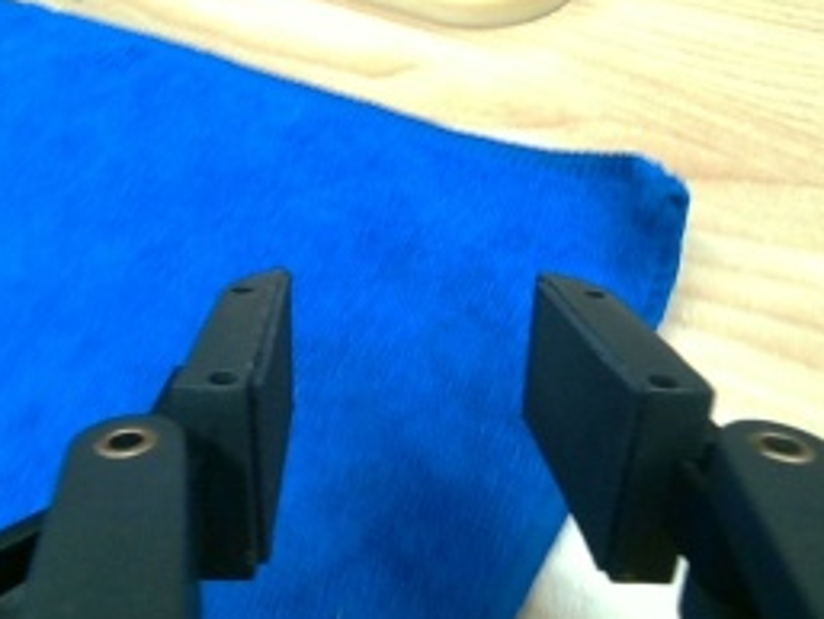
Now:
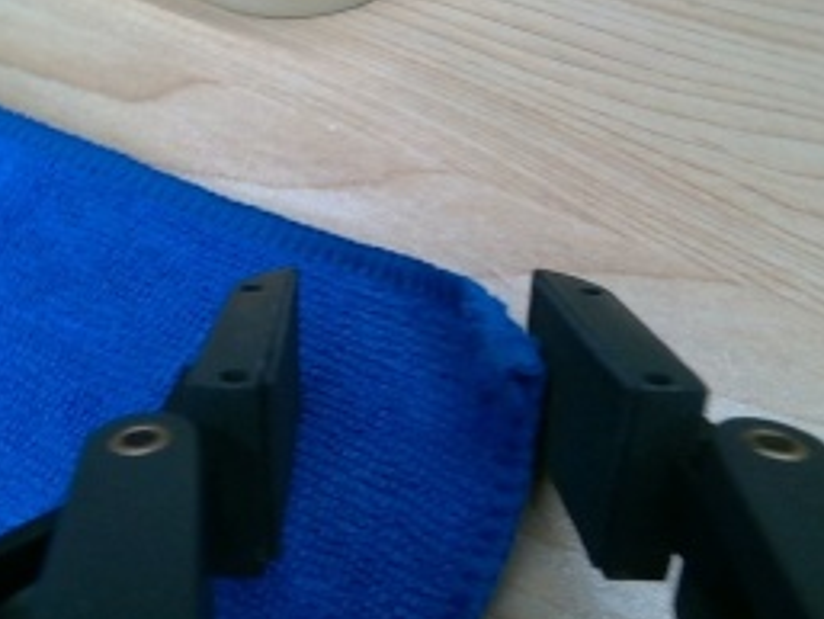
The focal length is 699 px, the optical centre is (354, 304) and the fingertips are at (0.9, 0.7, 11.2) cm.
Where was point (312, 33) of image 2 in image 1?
[499, 37]
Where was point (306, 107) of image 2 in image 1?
[499, 81]
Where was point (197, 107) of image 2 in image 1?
[421, 81]
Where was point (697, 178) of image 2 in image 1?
[793, 124]
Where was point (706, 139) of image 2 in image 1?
[801, 100]
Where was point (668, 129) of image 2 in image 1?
[770, 95]
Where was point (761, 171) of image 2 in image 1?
out of view
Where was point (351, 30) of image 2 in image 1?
[528, 35]
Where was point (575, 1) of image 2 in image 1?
[696, 16]
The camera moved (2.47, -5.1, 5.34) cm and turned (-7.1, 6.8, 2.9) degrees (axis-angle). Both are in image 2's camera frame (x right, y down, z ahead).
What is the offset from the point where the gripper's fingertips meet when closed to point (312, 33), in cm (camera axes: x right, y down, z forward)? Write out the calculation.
In image 1: (499, 37)
Lens distortion: small
With the camera's turn undone = (499, 37) rotated by (7.1, -6.8, -2.9) degrees = (404, -68)
Parallax in y = -68 - 33 = -101 px
Pixels from centre = -68 - 304 = -372 px
Depth = (focal length * move down - pixels from centre * move ahead) / parallax = (699 * (-5.1) - (-372) * 5.34) / (-101) = (-3564.9 - (-1986.48)) / (-101) = -1578.42 / (-101) = 15.6 cm
Right of the camera = (x - centre x) * depth / focal length = (312 - 354) * 15.6 / 699 = -0.9 cm
Down from the camera = (y - centre y) * depth / focal length = (33 - 304) * 15.6 / 699 = -6.0 cm
From the fingertips = (right, down, depth) - fingertips = (-0.9, -6.0, 15.6) - (0.9, 0.7, 11.2) = (-1.8, -6.7, 4.4) cm
Would the fingertips close on that exact spot? no
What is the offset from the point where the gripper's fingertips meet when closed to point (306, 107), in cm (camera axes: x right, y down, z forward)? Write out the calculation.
In image 1: (499, 81)
Lens distortion: small
With the camera's turn undone = (499, 81) rotated by (7.1, -6.8, -2.9) degrees = (405, -20)
Parallax in y = -20 - 107 = -127 px
Pixels from centre = -20 - 304 = -324 px
Depth = (focal length * move down - pixels from centre * move ahead) / parallax = (699 * (-5.1) - (-324) * 5.34) / (-127) = (-3564.9 - (-1730.16)) / (-127) = -1834.74 / (-127) = 14.4 cm
Right of the camera = (x - centre x) * depth / focal length = (306 - 354) * 14.4 / 699 = -1.0 cm
Down from the camera = (y - centre y) * depth / focal length = (107 - 304) * 14.4 / 699 = -4.1 cm
From the fingertips = (right, down, depth) - fingertips = (-1.0, -4.1, 14.4) - (0.9, 0.7, 11.2) = (-1.9, -4.8, 3.2) cm
Would the fingertips close on that exact spot? no
